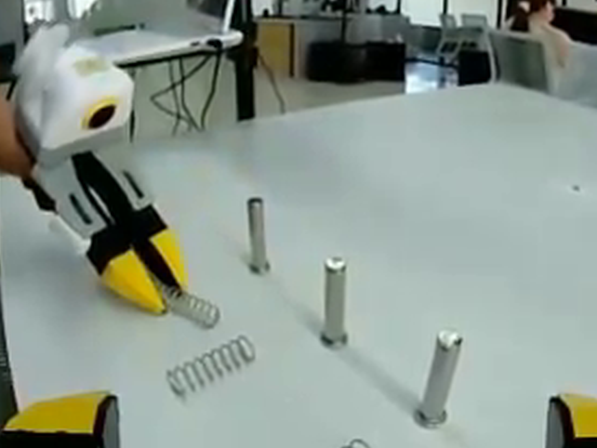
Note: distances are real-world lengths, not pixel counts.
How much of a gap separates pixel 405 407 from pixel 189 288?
0.178m

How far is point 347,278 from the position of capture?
1.119 ft

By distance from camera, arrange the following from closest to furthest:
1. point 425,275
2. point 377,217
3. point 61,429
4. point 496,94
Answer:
point 61,429 → point 425,275 → point 377,217 → point 496,94

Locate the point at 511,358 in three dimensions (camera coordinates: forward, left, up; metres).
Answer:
(0.252, -0.130, -0.084)

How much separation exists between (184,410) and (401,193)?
1.108ft

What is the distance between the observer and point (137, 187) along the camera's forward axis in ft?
1.067

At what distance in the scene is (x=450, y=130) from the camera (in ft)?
2.363

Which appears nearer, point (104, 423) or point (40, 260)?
point (104, 423)

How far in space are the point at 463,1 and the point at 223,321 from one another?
17.274ft

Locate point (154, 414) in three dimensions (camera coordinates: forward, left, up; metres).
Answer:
(0.222, 0.078, -0.102)

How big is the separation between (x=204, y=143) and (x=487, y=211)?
0.409m

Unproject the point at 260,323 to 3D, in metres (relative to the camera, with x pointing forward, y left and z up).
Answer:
(0.294, 0.025, -0.065)

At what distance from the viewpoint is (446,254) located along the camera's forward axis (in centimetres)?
36.8

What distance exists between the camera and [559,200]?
462mm

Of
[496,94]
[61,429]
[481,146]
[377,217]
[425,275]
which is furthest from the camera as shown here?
[496,94]

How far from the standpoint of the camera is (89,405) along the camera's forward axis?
0.321 ft

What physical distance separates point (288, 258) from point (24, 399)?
22.6 cm

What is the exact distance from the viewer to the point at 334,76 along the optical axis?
4.720 metres

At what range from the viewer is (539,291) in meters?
0.312

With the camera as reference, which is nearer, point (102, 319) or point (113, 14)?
point (102, 319)

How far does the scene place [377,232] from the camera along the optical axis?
40.6 centimetres

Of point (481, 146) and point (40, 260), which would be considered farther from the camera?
point (481, 146)

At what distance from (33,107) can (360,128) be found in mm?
546
